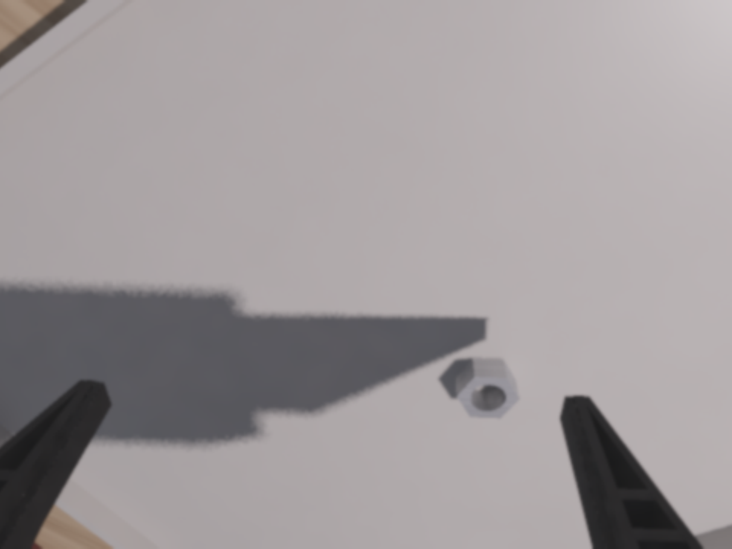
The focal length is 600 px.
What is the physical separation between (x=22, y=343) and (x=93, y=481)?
0.062 metres

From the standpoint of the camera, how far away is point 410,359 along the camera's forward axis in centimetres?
17.9

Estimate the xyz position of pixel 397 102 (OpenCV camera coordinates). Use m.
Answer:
(0.007, -0.040, 0.139)

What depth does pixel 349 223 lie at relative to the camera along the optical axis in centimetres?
15.7

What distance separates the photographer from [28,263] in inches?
6.78

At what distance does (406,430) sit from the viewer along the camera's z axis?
19.6 cm

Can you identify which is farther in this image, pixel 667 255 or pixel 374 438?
pixel 374 438

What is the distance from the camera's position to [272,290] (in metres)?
0.170

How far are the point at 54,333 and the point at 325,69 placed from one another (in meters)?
0.116

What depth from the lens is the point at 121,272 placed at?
0.171m

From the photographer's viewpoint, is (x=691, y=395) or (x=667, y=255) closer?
(x=667, y=255)

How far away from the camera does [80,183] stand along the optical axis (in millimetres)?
158

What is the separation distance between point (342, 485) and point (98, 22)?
0.523ft

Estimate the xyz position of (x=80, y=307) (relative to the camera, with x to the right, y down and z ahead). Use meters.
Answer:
(-0.082, 0.009, 0.179)

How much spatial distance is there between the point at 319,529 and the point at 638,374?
0.426 ft

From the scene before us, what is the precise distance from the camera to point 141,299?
0.176m
